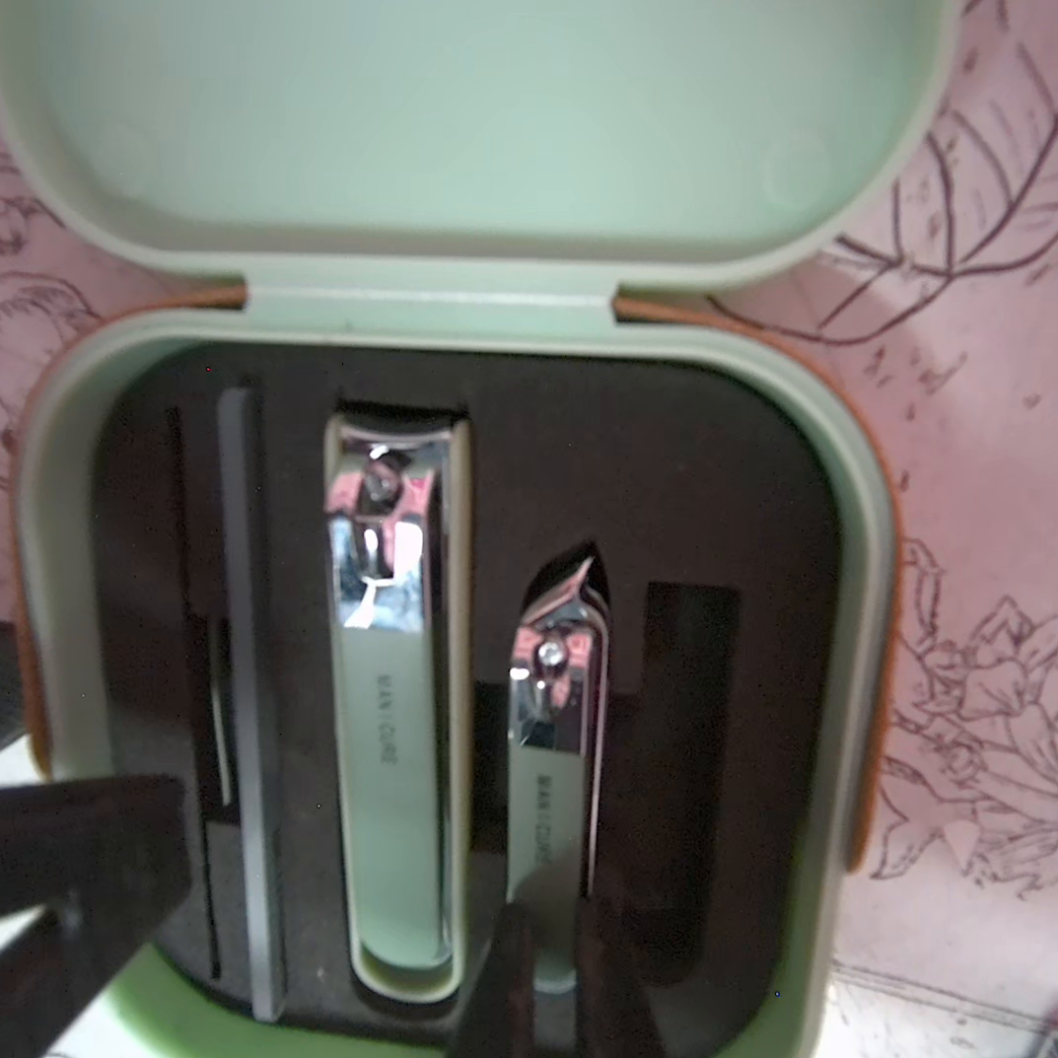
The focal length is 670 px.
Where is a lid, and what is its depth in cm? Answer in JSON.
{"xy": [473, 116], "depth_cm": 8.1}
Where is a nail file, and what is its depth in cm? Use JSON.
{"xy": [246, 700], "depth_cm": 9.2}
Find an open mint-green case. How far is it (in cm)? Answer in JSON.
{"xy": [863, 597], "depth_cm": 7.6}
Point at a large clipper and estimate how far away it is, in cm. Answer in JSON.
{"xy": [402, 720], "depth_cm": 9.0}
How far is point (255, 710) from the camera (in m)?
0.092
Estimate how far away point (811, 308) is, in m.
0.088
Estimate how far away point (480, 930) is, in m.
0.099
